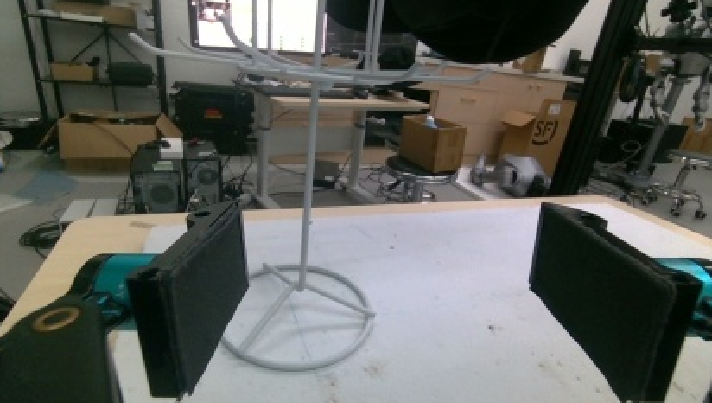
So how far away from us is point (x=507, y=90) in this picture?
2.98 meters
So how far away from us is point (x=187, y=134) in this picture?
2.61 meters
So how far away from us is point (x=657, y=111) in this picture?
2.98 meters
So how far away from us is point (x=640, y=125) in this picture?
3.23 meters
So how far away from us is point (x=92, y=277) in this picture?
0.07 meters
So how far away from us is point (x=30, y=130) in this picture?
2.36 meters
